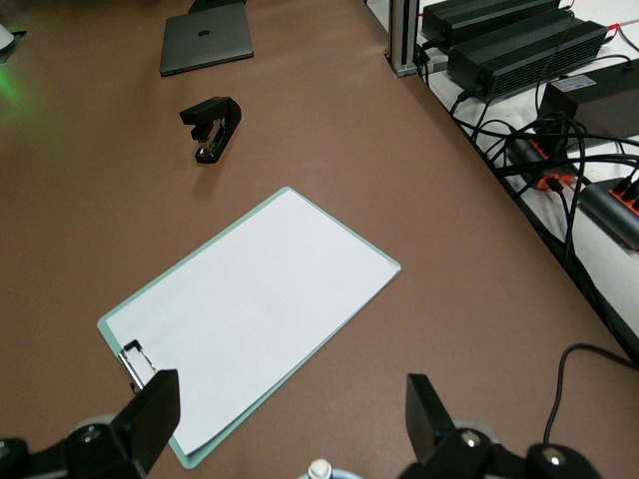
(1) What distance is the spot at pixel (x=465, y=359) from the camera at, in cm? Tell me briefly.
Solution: Estimated at 38.9 centimeters.
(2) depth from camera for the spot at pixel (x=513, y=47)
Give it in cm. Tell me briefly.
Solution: Approximately 65.5 centimeters.
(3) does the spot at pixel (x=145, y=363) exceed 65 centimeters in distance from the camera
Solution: no
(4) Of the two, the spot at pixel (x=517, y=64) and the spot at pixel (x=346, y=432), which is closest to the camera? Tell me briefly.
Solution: Should be the spot at pixel (x=346, y=432).
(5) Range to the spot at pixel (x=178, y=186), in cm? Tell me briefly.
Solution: Maybe 61.0 centimeters.
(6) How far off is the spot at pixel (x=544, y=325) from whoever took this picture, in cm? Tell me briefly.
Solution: 40.1 centimeters from the camera.
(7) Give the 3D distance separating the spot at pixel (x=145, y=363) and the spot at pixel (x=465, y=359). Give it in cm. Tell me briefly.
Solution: Around 34.1 centimeters.
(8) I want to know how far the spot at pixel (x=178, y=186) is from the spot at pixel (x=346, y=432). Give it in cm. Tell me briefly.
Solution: approx 44.3 centimeters
